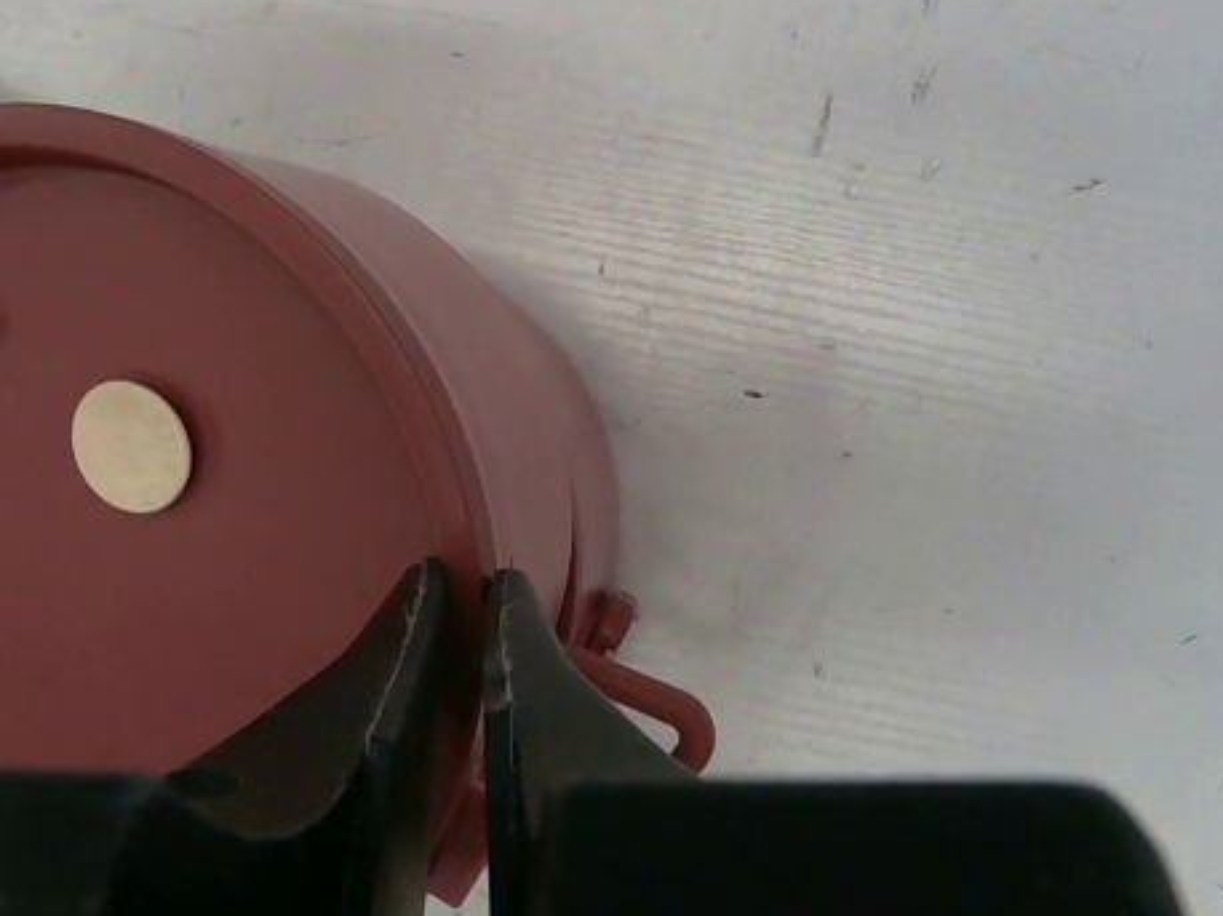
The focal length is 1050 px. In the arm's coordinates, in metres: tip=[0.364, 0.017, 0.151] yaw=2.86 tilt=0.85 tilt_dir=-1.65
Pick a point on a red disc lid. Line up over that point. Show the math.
Red disc lid: pixel (12, 321)
Going straight down, the gripper lands at: (589, 511)
Offset right in the picture: about -0.075 m
Offset up in the picture: about 0.039 m
Picture right, in the arm's axes = (cos(yaw), sin(yaw)) = (cos(2.86), sin(2.86)) = (-0.961, 0.278)
Picture up, in the arm's axes = (-sin(yaw), cos(yaw)) = (-0.278, -0.961)
Move = offset right * picture right + offset up * picture up = -0.075 * (-0.961, 0.278) + 0.039 * (-0.278, -0.961) = (0.061, -0.058) m
New position = tip + move = (0.364, 0.017) + (0.061, -0.058) = (0.425, -0.041) m
Length of the move = sqrt(0.061^2 + (-0.058)^2) = 0.084 m
Already lined up (within 0.02 m)? 0.084 >= 0.02, so no
